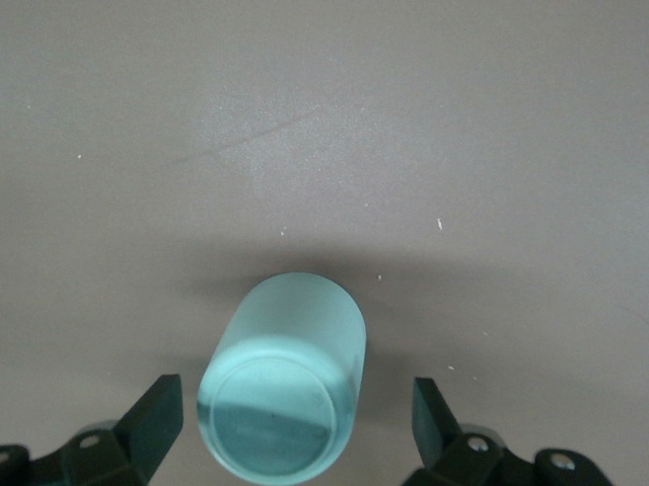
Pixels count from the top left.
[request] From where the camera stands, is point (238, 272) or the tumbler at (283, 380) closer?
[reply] The tumbler at (283, 380) is closest.
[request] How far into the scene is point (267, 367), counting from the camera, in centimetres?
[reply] The camera is 13.2 cm from point (267, 367).
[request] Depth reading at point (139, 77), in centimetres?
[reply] 20.5 cm.
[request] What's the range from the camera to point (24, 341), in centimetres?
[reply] 22.0 cm from the camera.
